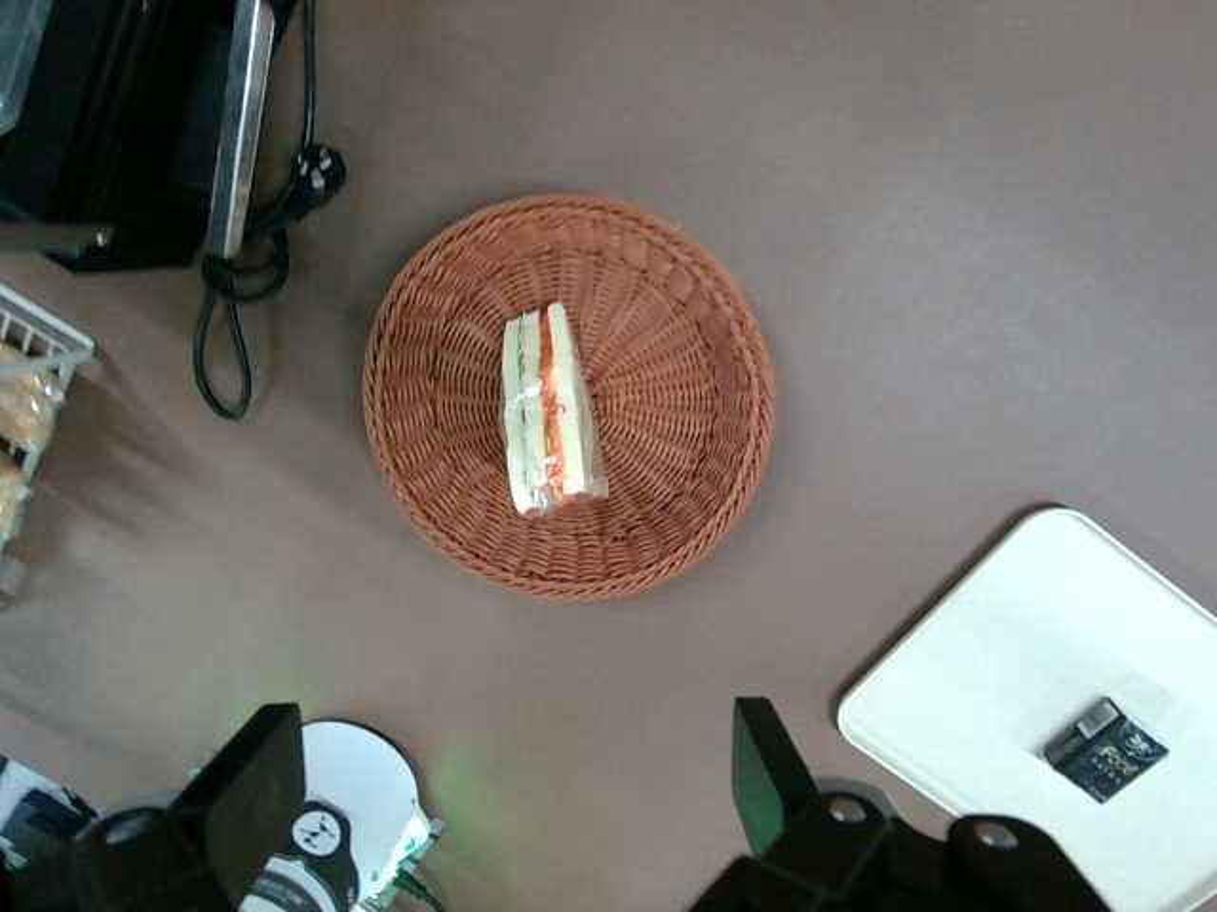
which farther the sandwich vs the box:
The box.
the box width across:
2.7 inches.
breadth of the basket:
11.5 inches.
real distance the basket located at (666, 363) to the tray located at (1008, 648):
14.6 inches.
